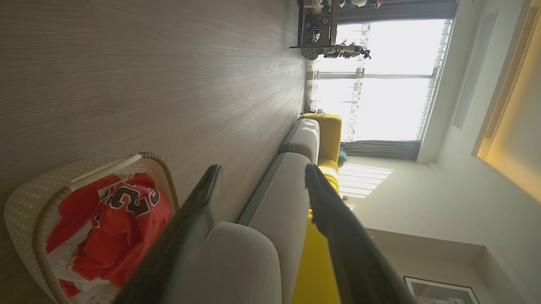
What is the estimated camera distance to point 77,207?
314mm

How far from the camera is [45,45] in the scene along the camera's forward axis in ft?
1.077

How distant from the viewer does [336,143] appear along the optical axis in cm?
301.4

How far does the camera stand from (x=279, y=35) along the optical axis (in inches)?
69.08

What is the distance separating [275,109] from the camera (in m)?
1.848

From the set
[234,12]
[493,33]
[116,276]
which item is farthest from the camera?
[493,33]

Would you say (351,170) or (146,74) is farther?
(351,170)

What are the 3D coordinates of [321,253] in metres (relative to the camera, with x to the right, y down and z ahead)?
(0.393, 0.819, 1.553)

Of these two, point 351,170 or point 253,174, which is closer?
point 253,174

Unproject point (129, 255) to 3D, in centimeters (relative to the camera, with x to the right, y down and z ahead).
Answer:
(-24.2, 19.2, 35.1)

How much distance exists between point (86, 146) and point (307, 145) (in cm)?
175.6

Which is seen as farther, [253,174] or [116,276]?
[253,174]

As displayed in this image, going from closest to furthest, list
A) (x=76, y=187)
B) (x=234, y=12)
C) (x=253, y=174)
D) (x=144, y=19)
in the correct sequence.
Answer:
(x=76, y=187)
(x=144, y=19)
(x=234, y=12)
(x=253, y=174)

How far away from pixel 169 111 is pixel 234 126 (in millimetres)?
468

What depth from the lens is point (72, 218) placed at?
1.002 ft

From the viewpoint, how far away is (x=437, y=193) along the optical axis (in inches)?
111.42

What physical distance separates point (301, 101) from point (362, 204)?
1.778 m

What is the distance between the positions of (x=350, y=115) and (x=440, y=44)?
1724 mm

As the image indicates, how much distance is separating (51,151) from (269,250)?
0.607 metres

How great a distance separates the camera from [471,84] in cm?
293.4

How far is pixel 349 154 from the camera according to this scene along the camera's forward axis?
4037 mm

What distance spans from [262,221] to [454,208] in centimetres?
278.7

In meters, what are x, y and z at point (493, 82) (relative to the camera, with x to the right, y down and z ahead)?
(2.903, -0.820, 2.512)
